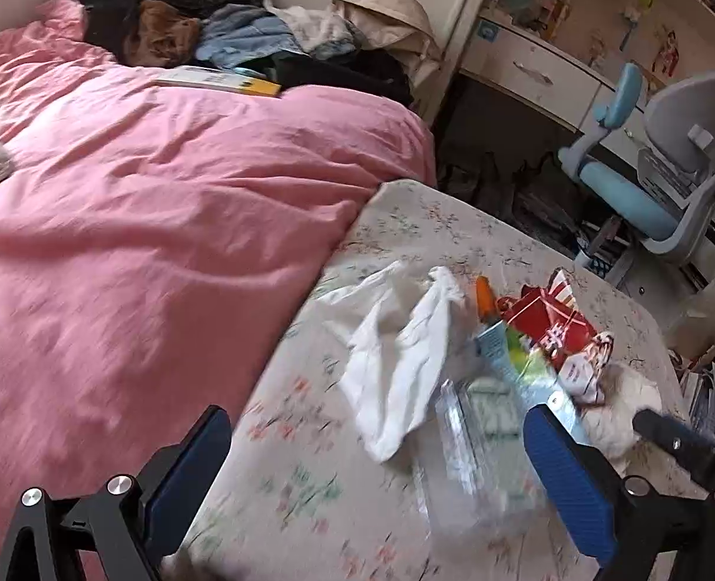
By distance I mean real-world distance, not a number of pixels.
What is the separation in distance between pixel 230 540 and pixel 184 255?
0.178 metres

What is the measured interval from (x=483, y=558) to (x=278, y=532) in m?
0.121

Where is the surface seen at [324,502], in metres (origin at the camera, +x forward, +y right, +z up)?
(0.171, -0.019, -0.114)

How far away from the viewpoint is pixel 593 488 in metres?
0.064

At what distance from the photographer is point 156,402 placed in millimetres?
178

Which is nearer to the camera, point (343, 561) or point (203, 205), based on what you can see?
point (343, 561)

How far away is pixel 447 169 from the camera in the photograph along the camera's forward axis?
129.0cm

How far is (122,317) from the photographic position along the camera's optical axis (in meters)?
0.185

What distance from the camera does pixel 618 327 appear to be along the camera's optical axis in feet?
1.331

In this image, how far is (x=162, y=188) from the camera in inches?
9.95

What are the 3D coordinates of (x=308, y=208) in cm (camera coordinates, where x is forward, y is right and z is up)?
(33.7, -4.7, 7.8)

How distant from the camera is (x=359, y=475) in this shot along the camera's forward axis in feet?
0.620

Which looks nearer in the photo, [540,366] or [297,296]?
[540,366]

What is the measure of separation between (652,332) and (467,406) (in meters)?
0.480

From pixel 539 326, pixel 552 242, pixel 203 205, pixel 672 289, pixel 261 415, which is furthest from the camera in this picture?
pixel 552 242

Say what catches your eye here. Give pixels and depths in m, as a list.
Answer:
- chair (672,177): 0.578 m
- wrapper (472,454): 0.155 m
- pink duvet (113,254): 0.202 m
- floral bed sheet (319,513): 0.165 m
- plastic bag (401,354): 0.223 m

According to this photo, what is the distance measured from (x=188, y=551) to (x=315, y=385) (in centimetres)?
13.1

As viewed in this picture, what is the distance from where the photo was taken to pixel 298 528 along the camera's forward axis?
0.156m
